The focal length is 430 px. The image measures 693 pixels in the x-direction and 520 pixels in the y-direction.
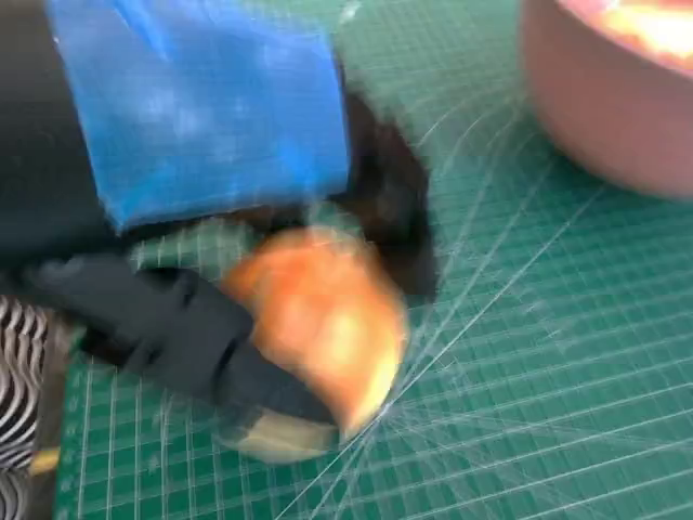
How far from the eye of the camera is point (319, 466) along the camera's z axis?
0.502 feet

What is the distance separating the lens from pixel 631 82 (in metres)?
0.153

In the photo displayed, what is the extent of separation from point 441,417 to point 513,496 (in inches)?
1.40

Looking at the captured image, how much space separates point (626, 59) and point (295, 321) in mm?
149

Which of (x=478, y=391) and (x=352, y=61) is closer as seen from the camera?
(x=478, y=391)

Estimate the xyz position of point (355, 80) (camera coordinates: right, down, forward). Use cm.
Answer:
(0.7, -11.5, 26.8)

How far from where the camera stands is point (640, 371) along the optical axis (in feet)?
0.573

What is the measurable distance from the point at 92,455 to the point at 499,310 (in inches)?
6.79

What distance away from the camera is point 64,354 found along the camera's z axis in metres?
0.177

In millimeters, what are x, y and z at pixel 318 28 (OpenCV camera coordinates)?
(-18, -164, 296)

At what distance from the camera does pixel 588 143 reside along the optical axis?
18.8 centimetres

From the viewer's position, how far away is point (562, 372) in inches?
6.86

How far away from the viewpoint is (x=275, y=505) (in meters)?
0.147

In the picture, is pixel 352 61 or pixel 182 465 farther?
pixel 352 61

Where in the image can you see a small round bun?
(319, 326)

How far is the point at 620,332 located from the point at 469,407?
0.079 metres

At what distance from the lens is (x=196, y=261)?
0.197 meters
